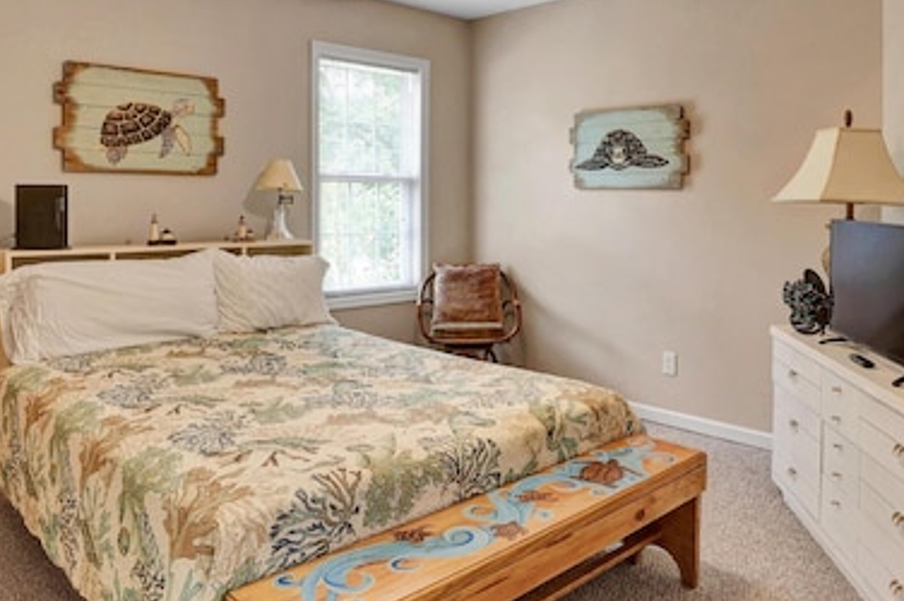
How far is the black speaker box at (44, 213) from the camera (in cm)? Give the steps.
Edge pixels: (41, 184), (41, 250)
Actual size ~ 29.7 cm
Apparent size = 250 - 184 = 66 px
Focal length ~ 740 px
Distance from the camera = focal length * actual size / apparent size = 740 * 29.7 / 66 = 333.0 cm
